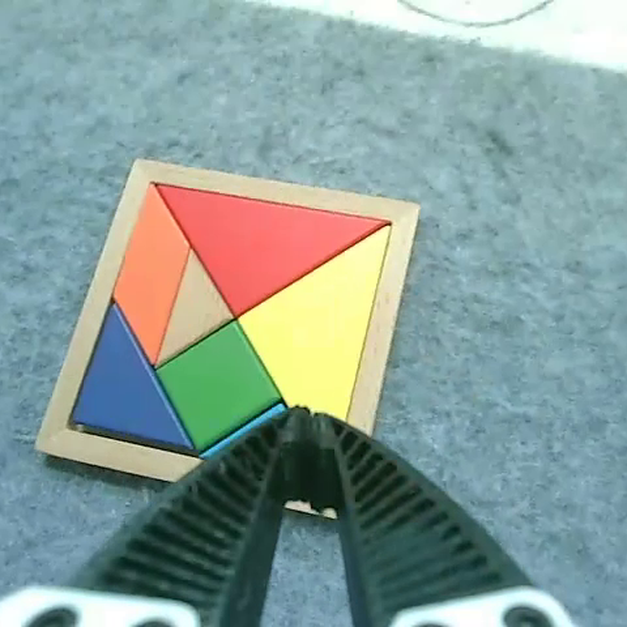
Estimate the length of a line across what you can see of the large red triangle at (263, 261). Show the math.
True size ≈ 4.2 cm
Edges: (256, 304), (273, 202)
Size in pixels = √((273 - 256)² + (304 - 202)²) = 103 px
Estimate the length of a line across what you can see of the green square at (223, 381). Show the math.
True size ≈ 3.4 cm
Edges: (177, 410), (259, 361)
Size in pixels = √((259 - 177)² + (410 - 361)²) = 96 px
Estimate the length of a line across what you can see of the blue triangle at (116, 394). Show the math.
True size ≈ 3.3 cm
Edges: (73, 417), (155, 375)
Size in pixels = √((155 - 73)² + (417 - 375)²) = 92 px
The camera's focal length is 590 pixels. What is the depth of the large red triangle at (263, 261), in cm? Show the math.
Depth = focal length × true size / size in pixels = 590 × 4.2 / 103 = 24.1 cm
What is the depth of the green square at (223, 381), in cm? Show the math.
Depth = focal length × true size / size in pixels = 590 × 3.4 / 96 = 20.9 cm
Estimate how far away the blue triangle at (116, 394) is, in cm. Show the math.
Depth = focal length × true size / size in pixels = 590 × 3.3 / 92 = 21.2 cm
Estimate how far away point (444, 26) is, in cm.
25.9
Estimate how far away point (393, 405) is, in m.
0.22
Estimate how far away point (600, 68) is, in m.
0.25
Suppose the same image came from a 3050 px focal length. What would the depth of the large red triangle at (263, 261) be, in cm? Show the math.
Depth = focal length × true size / size in pixels = 3050 × 4.2 / 103 = 124.4 cm
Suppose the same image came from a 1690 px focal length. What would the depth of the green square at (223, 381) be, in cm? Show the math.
Depth = focal length × true size / size in pixels = 1690 × 3.4 / 96 = 59.9 cm
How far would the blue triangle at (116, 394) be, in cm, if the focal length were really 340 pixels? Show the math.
Depth = focal length × true size / size in pixels = 340 × 3.3 / 92 = 12.2 cm
